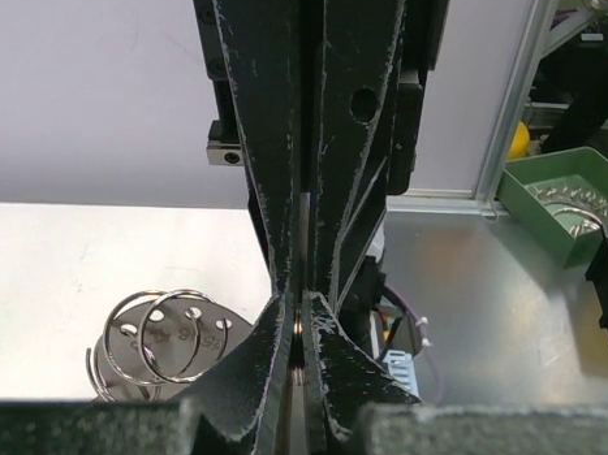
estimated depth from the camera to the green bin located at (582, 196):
91.2 cm.
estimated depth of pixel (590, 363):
67.8 cm.
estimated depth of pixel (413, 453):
3.1 cm.
